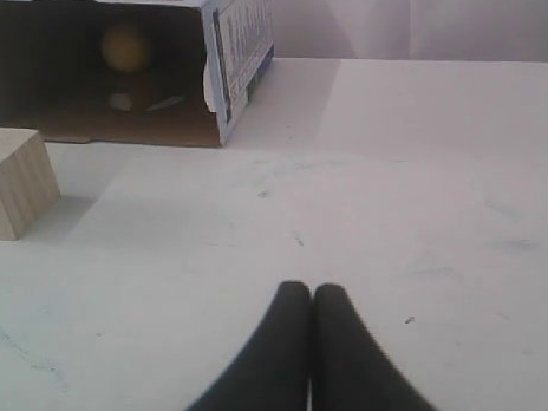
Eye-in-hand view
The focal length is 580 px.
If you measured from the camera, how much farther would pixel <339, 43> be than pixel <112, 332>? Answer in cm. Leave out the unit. 41.6
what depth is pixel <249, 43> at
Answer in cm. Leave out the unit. 60.7
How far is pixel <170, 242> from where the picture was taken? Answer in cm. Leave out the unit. 43.3
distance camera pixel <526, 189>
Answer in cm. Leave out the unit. 45.3
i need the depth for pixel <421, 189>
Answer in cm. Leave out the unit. 46.5
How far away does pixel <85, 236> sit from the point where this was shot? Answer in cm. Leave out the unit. 44.8
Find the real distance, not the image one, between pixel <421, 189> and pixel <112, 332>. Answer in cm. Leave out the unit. 25.3
